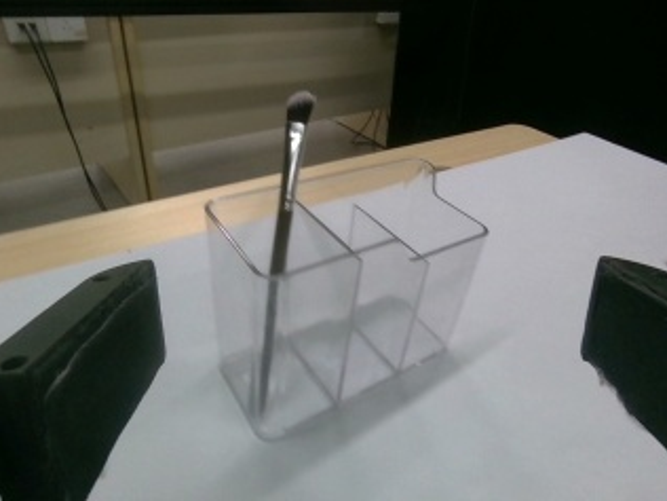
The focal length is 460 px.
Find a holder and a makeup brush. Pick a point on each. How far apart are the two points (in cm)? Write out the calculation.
Holder: at (368, 290), depth: about 19.4 cm
Makeup brush: at (300, 104), depth: about 20.7 cm
Gap in the image plane: about 8.8 cm
Depth gap = 20.7 - 19.4 = 1.3 cm
Straight-line distance = sqrt(gap in the image plane^2 + depth gap^2) = sqrt(8.8^2 + 1.3^2) = 8.9 cm
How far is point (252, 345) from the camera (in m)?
0.190
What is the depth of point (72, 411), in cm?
6.2
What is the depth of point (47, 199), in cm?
146.9
